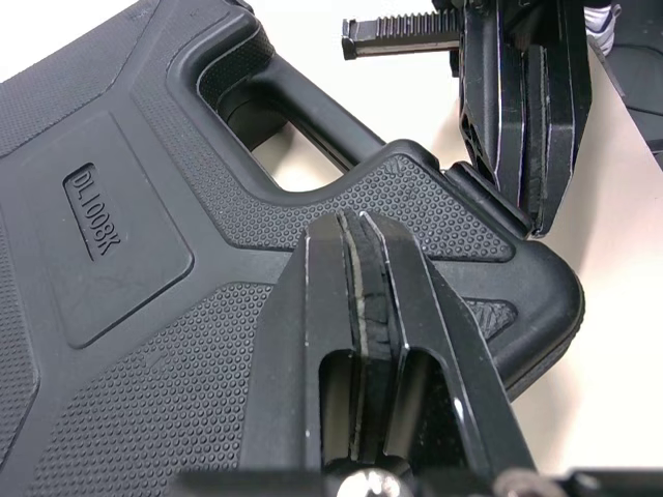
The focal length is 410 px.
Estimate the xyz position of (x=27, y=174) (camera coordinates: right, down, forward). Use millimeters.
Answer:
(-112, -28, 150)

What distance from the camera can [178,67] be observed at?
0.516 ft

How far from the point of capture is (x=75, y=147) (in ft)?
0.496

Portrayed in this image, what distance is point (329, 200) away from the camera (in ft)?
0.370

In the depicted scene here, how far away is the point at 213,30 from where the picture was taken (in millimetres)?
163

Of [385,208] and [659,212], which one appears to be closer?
[385,208]

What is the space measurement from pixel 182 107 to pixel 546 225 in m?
0.127

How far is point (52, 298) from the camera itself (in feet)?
0.397

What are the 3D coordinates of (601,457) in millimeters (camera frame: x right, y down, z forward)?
(84, 64, 123)

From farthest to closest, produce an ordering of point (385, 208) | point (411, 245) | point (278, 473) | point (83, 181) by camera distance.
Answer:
point (83, 181)
point (385, 208)
point (411, 245)
point (278, 473)

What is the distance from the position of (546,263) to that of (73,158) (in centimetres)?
15.9

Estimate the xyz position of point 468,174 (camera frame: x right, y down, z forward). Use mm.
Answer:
(39, -21, 114)

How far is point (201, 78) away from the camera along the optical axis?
0.159 meters

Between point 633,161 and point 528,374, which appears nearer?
point 528,374

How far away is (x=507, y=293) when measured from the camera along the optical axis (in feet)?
0.297

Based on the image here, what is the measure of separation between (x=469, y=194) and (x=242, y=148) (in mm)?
74

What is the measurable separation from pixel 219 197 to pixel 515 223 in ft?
0.275

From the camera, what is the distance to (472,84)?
126 mm

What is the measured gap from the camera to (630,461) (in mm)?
121

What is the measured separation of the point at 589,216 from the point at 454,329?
13.7cm

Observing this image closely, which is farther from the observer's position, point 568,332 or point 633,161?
point 633,161

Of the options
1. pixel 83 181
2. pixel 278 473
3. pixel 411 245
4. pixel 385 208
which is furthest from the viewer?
pixel 83 181

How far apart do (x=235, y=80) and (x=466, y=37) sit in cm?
9.4
